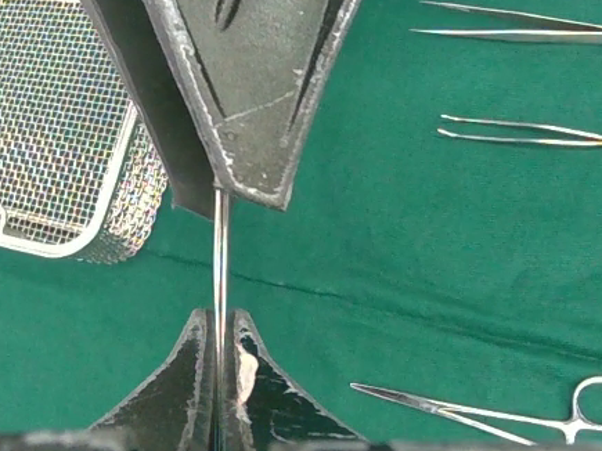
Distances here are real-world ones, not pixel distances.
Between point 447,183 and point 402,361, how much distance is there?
9.4cm

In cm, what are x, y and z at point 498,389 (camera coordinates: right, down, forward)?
(9.2, 7.8, 29.2)

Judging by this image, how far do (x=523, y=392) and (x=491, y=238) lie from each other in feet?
0.24

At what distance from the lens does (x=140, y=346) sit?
0.34m

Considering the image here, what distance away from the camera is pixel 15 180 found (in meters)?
0.39

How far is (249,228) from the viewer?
34.0 centimetres

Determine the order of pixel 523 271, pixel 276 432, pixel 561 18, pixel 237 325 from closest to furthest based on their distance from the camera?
1. pixel 276 432
2. pixel 237 325
3. pixel 523 271
4. pixel 561 18

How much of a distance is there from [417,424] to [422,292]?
65 millimetres

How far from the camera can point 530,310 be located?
0.30 metres

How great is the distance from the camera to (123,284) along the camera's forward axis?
351 mm

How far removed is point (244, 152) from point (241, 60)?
18mm

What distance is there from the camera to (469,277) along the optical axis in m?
0.31

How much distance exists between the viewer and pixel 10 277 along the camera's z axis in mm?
373

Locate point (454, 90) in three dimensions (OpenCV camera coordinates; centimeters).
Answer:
(8.0, -7.1, 33.1)

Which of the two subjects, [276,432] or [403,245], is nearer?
[276,432]

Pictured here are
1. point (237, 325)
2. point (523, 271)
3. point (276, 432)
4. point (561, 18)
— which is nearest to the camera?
point (276, 432)

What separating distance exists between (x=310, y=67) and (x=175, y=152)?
0.145ft

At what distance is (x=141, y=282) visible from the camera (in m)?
0.35

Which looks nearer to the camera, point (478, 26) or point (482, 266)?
point (482, 266)

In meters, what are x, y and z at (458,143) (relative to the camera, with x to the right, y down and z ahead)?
(0.080, -0.042, 0.324)

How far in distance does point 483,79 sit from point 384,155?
0.06m

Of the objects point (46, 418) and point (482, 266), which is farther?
point (46, 418)

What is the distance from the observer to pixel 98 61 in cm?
39.1
